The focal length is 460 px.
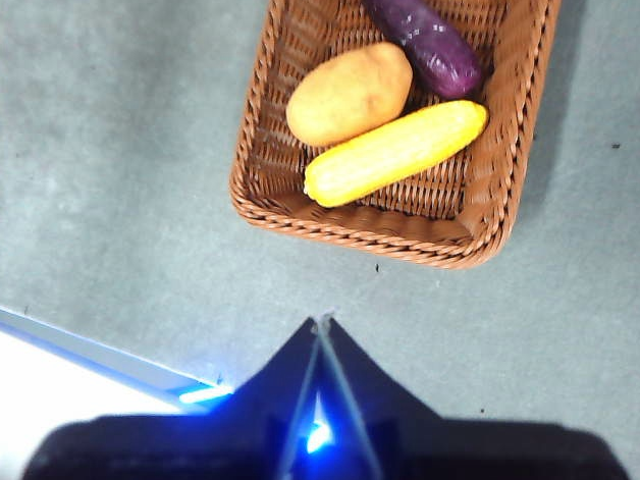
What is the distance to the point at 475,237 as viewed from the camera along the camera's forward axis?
28.5cm

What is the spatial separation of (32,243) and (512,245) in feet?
1.459

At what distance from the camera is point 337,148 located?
1.050 ft

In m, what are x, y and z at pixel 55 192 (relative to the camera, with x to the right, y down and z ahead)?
(-0.260, -0.047, 0.458)

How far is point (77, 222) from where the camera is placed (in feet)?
1.468

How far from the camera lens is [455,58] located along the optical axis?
30.3cm

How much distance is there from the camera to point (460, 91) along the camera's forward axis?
12.17 inches

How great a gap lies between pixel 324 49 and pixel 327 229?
163 millimetres

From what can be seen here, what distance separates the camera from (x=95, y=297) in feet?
1.429

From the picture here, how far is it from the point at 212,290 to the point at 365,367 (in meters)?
0.320

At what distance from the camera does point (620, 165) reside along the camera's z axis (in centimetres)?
31.4

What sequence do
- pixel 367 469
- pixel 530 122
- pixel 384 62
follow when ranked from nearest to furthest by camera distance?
pixel 367 469
pixel 530 122
pixel 384 62

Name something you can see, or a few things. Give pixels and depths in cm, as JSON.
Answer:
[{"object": "eggplant", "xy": [426, 41], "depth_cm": 30.7}]

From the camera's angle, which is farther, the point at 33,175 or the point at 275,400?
the point at 33,175

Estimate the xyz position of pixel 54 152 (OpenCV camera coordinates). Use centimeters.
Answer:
(-26.4, -8.7, 46.3)

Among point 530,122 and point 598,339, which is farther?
point 598,339

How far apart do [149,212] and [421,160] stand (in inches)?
10.01

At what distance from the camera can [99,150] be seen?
44.6cm
